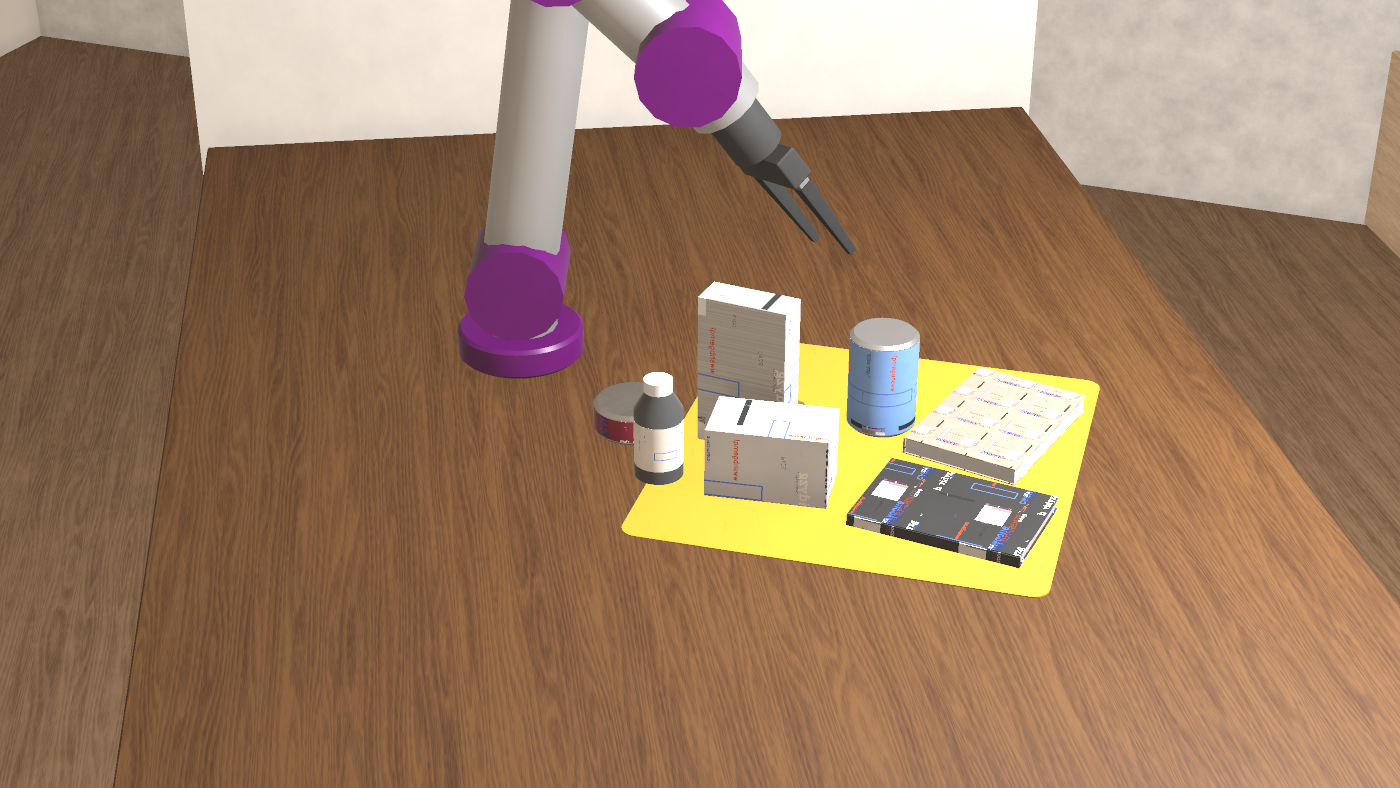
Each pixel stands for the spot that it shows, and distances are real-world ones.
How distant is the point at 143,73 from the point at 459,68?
8.464 ft

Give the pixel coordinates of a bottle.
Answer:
(658,432)

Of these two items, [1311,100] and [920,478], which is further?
[1311,100]

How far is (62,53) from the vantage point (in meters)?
5.489

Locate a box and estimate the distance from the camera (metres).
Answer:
[746,347], 2.232 metres

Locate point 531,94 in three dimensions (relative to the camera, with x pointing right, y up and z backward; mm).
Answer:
(-179, 318, -2299)

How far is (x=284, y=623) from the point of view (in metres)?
2.009

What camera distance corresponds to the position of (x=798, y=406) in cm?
221.3

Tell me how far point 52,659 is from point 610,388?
1.273 metres

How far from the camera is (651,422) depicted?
2192 millimetres

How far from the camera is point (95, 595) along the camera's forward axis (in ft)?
10.960

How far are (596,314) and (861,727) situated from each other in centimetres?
84.1

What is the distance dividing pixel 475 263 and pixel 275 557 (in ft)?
1.466

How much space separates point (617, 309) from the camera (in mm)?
2586

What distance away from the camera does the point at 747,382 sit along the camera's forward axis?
88.62 inches

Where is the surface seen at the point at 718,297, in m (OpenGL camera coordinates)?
(0.019, 0.099, -2.228)

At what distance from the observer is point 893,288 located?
2.639 meters

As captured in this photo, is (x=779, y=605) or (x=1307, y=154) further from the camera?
(x=1307, y=154)

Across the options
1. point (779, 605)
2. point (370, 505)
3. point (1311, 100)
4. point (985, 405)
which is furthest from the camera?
point (1311, 100)
